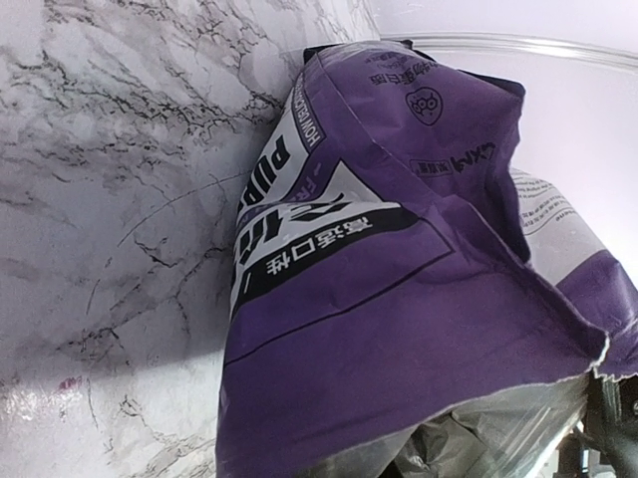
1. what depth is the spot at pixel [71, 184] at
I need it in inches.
The camera is 3.7 in from the spot at pixel [71, 184].
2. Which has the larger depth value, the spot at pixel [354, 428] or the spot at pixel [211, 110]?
The spot at pixel [211, 110] is the more distant one.
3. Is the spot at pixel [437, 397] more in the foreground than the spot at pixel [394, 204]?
Yes
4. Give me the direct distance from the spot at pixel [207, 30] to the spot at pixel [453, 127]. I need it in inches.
The distance is about 5.5 in.
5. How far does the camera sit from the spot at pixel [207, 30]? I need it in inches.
Somewhere near 6.0 in.
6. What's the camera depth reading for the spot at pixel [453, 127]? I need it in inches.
Its depth is about 4.7 in.
